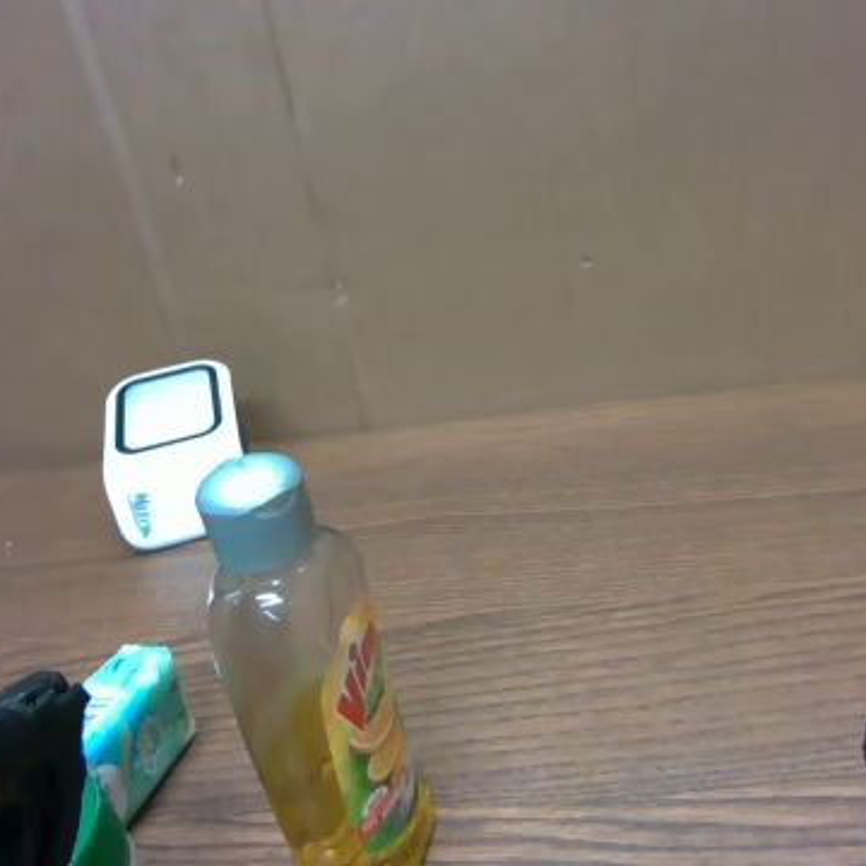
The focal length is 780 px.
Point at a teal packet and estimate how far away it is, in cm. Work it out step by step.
Location: (135, 732)
Endpoints: (110, 658), (155, 788)
Apparent size = sqrt((155 - 110)**2 + (788 - 658)**2) = 138 px
True size ~ 5.8 cm
Depth = focal length * true size / apparent size = 780 * 5.8 / 138 = 32.8 cm
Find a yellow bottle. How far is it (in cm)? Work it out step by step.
Location: (292, 609)
Endpoints: (228, 691), (380, 645)
Apparent size = sqrt((380 - 228)**2 + (691 - 645)**2) = 159 px
True size ~ 4.8 cm
Depth = focal length * true size / apparent size = 780 * 4.8 / 159 = 23.5 cm
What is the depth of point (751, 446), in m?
0.535
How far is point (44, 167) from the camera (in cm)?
59.1
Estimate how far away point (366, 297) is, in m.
0.618
